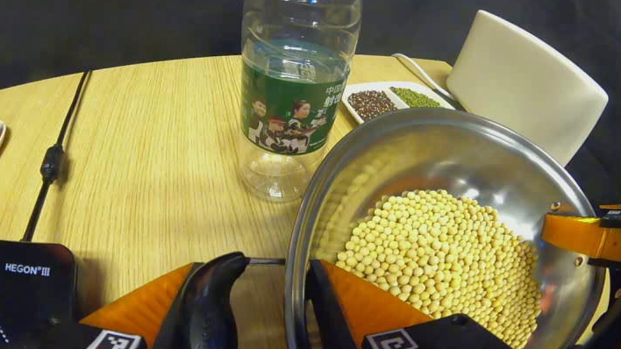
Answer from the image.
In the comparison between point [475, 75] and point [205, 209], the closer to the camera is point [205, 209].
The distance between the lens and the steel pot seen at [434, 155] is 220 millimeters.
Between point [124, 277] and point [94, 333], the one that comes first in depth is point [94, 333].
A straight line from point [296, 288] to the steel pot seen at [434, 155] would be 168 millimeters long.
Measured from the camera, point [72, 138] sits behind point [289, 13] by 95 millimeters.
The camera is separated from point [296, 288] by 113 millimeters.
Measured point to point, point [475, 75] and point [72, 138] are 525 millimeters apart.
